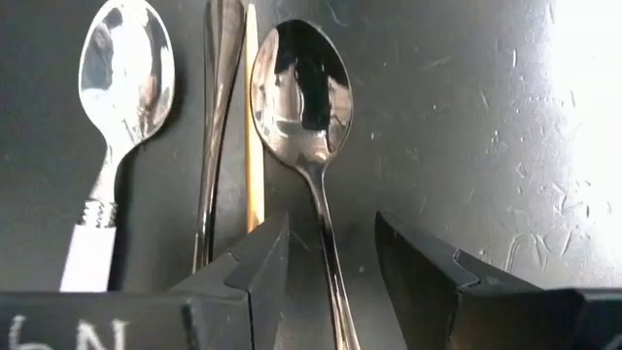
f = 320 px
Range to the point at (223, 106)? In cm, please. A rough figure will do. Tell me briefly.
The scene depth at the point at (223, 106) is 12 cm.
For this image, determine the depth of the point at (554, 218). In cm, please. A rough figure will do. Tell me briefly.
The point at (554, 218) sits 13 cm from the camera.
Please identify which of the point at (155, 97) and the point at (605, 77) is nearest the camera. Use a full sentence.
Of the point at (155, 97) and the point at (605, 77), the camera is closer to the point at (155, 97).
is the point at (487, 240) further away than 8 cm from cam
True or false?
True
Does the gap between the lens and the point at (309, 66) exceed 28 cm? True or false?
False
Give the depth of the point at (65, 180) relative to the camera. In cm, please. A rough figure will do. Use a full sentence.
Along the camera's viewing axis, the point at (65, 180) is 12 cm out.
